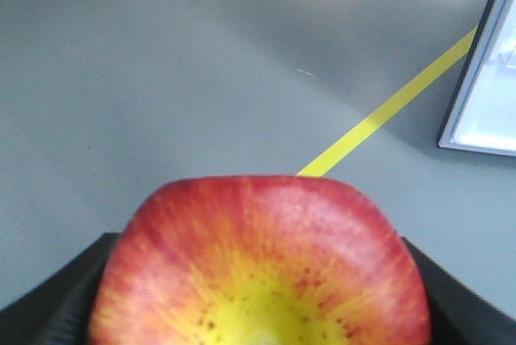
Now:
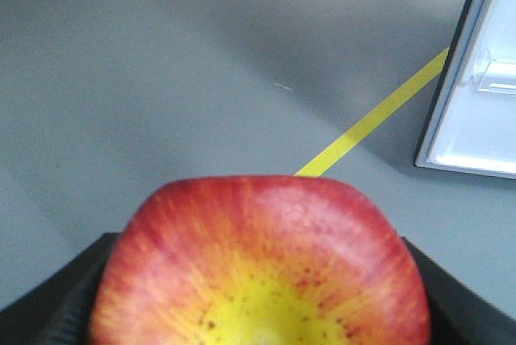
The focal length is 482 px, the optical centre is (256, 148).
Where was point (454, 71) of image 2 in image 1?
[482, 50]
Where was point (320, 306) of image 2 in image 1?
moved
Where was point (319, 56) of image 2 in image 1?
[340, 43]
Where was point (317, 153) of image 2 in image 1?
[341, 136]
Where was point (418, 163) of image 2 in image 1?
[442, 144]
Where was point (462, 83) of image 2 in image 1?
[490, 62]
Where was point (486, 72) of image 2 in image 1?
[514, 50]
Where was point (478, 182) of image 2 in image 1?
[500, 163]
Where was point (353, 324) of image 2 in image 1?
moved
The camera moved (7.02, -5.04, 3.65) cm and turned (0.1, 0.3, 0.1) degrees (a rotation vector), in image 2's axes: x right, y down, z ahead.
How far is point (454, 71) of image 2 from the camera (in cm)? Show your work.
Match in image 1: (482, 50)
Lens distortion: small
Corrected for the turn = (482, 50) rotated by (-0.1, -0.3, -0.1) degrees = (479, 51)
Parallax in x = 479 − 454 = 25 px
Pixels from centre = 479 − 256 = 223 px
Depth = (focal length × move right − pixels from centre × move ahead) / parallax = (482 × 7.02 − 223 × 3.65) / 25 = (3383.64 − 813.95) / 25 = 2569.69 / 25 = 102.8 cm
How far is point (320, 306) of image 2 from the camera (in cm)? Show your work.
Match in image 1: it moved, so can't triangulate
Depth by eye ≈ 8.7 cm
